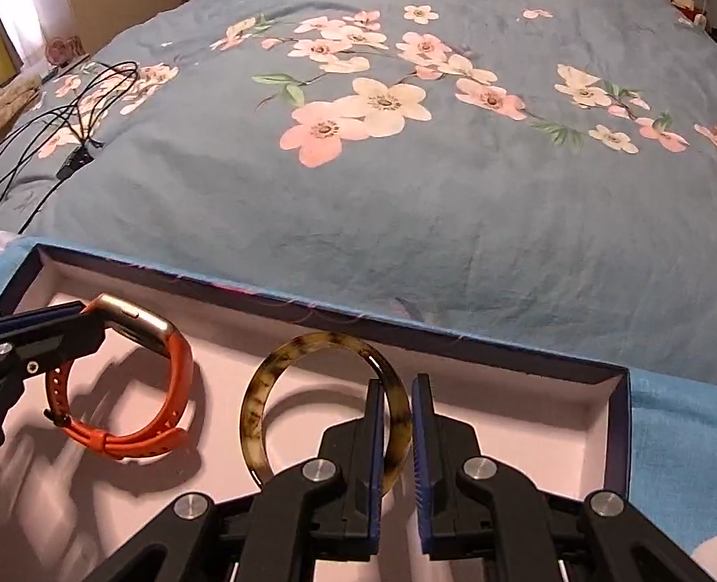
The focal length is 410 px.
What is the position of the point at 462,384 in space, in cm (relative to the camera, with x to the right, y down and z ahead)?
(3.6, 3.3, 14.0)

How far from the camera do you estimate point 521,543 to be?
0.055 metres

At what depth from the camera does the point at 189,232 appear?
348 mm

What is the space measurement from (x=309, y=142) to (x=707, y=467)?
0.361 metres

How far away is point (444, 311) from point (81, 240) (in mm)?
369

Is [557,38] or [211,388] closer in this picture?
[211,388]

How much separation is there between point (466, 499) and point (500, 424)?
0.231ft

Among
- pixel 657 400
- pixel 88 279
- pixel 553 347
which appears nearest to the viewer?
pixel 657 400

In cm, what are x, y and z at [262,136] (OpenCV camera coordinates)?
(-9.1, -14.3, 35.7)

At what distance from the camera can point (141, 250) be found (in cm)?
35.3

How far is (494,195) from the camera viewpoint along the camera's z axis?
299mm

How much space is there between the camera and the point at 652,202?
29.9 cm

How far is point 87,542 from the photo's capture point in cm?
12.1

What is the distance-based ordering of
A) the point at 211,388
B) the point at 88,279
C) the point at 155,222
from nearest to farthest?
the point at 211,388
the point at 88,279
the point at 155,222

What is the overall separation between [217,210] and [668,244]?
389mm

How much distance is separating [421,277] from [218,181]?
201 mm

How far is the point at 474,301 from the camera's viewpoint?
0.951 feet

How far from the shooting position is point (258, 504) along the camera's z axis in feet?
0.227

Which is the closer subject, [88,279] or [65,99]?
[88,279]

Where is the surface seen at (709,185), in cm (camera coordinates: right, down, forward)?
(38.0, -11.8, 31.6)

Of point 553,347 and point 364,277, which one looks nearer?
point 553,347

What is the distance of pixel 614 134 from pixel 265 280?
406mm

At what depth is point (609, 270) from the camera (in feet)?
0.853
